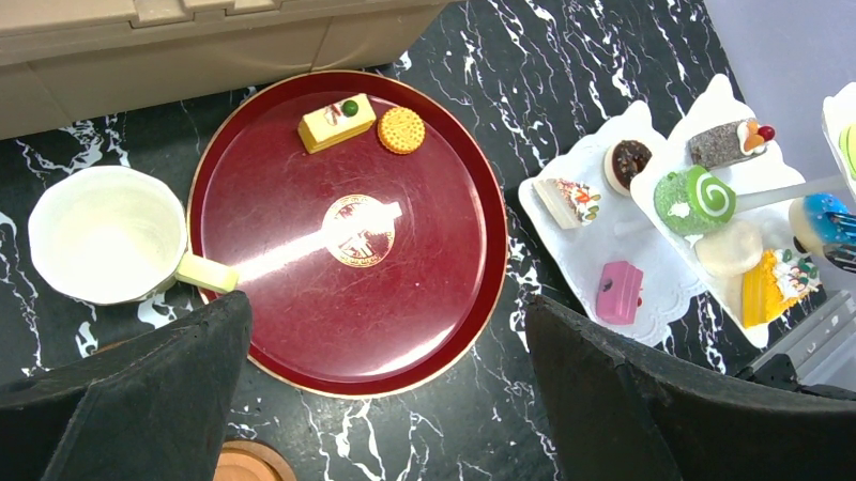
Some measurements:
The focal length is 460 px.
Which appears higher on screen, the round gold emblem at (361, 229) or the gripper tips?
The round gold emblem at (361, 229) is higher in the photo.
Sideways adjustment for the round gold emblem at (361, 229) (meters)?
Roughly 0.029 m left.
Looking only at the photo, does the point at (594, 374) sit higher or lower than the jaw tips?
In the photo, the point at (594, 374) appears lower than the jaw tips.
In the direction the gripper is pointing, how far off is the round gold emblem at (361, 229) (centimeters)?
Roughly 21.2 cm.
